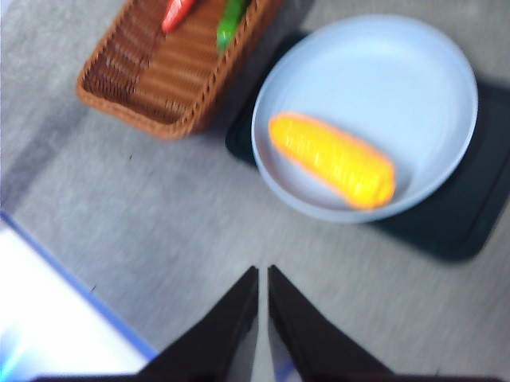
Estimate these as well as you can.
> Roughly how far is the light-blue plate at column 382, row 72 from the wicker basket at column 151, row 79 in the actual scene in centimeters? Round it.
29 cm.
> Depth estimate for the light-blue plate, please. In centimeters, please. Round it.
36 cm.
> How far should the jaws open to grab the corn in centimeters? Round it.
5 cm.
